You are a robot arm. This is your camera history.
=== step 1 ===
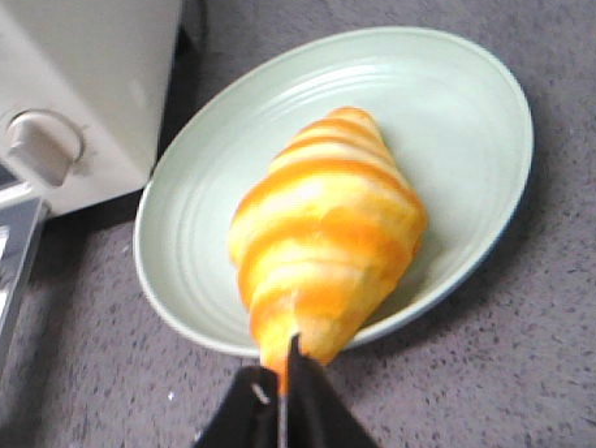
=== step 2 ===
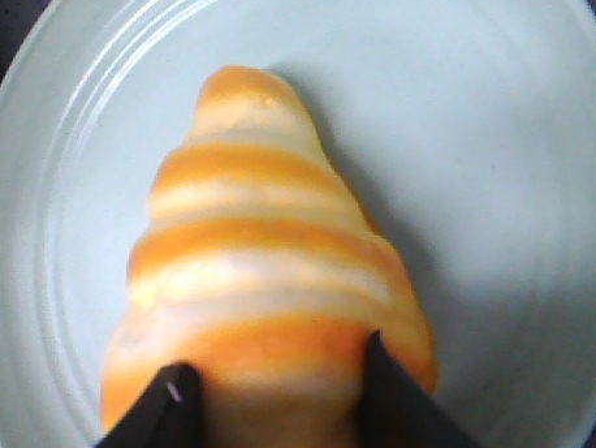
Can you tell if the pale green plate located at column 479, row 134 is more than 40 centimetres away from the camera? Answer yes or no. no
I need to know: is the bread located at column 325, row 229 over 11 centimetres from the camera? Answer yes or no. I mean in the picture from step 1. yes
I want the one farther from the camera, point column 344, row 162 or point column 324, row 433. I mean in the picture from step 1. point column 344, row 162
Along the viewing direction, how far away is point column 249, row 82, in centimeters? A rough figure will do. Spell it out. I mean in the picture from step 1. thirty-seven centimetres
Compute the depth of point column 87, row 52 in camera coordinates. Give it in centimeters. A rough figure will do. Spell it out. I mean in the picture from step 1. thirty-two centimetres
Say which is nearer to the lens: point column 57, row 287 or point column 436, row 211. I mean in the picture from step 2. point column 436, row 211
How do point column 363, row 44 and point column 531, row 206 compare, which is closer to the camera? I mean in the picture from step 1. point column 531, row 206
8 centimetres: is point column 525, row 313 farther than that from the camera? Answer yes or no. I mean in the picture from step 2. yes
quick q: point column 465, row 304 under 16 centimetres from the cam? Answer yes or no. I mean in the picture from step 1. no
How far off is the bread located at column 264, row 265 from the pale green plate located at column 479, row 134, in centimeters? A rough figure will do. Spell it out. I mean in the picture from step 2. seven centimetres
